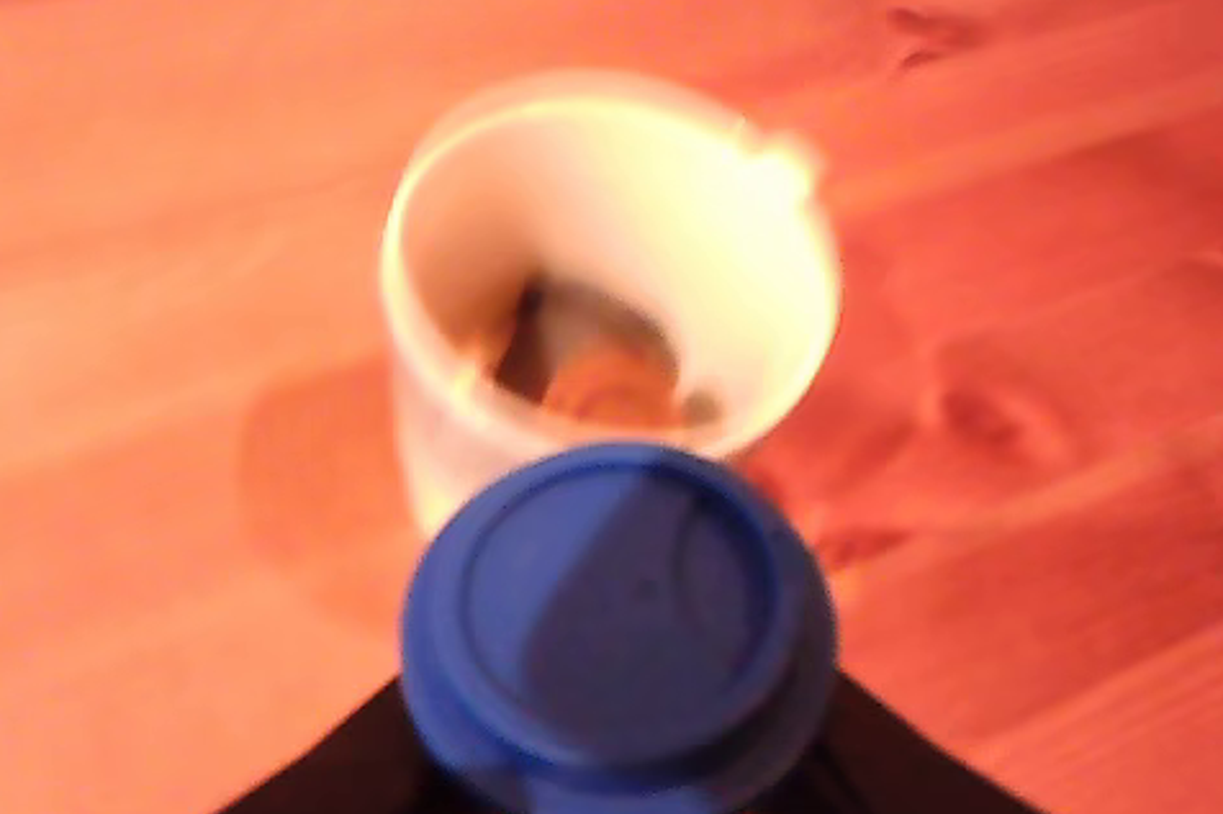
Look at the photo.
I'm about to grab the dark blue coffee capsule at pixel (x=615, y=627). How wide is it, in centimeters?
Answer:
Something like 3.4 centimeters.
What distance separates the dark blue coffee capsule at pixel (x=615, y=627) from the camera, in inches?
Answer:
It's roughly 3.7 inches from the lens.
